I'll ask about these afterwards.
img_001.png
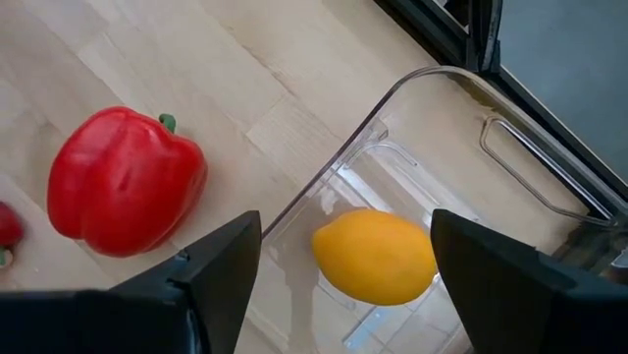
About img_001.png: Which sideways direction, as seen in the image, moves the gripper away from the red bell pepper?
Right
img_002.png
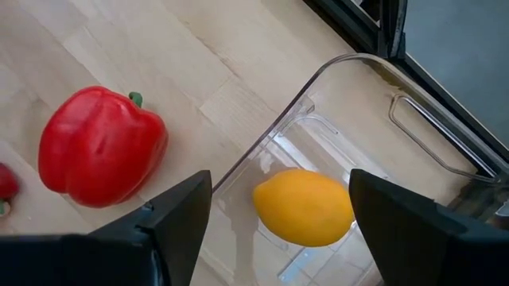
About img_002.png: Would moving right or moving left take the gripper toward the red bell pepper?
Left
